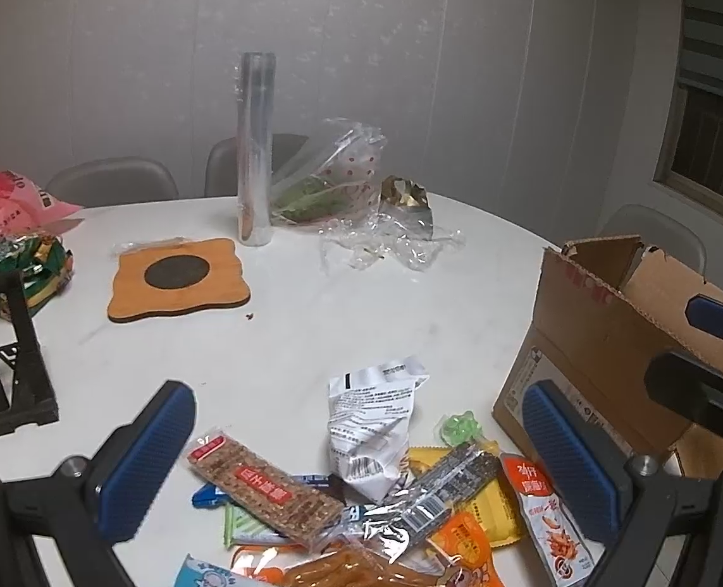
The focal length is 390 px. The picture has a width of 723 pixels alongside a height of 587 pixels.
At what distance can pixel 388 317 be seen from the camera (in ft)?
1.555

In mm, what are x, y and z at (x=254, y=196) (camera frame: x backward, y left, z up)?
(-560, 162, 146)

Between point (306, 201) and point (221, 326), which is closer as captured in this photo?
point (221, 326)

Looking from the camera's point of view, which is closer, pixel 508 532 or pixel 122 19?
pixel 508 532

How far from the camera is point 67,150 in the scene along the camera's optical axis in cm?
88.0

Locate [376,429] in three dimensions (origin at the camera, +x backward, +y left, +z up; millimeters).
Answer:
(-264, -11, -97)

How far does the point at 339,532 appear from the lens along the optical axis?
227 mm

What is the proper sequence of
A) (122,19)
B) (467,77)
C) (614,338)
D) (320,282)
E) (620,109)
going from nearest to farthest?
1. (614,338)
2. (320,282)
3. (122,19)
4. (467,77)
5. (620,109)

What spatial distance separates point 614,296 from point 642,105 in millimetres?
2020

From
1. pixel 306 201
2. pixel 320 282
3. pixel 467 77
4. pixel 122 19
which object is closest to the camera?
pixel 320 282

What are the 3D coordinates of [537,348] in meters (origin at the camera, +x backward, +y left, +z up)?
(-0.281, -0.138, -0.045)

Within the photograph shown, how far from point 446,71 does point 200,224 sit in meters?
1.023

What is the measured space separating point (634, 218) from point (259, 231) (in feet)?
3.615

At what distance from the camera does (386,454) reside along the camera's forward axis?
26.8 centimetres

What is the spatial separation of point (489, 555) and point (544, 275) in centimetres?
20.6

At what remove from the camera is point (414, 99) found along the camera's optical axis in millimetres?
1196

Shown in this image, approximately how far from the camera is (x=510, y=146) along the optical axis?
1.424 m

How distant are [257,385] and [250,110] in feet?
1.226

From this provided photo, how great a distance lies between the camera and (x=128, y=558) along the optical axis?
0.187m

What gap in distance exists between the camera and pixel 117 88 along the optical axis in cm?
85.2

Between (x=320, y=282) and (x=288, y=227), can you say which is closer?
(x=320, y=282)

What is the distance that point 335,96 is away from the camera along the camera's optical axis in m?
1.113

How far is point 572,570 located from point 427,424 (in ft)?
0.614
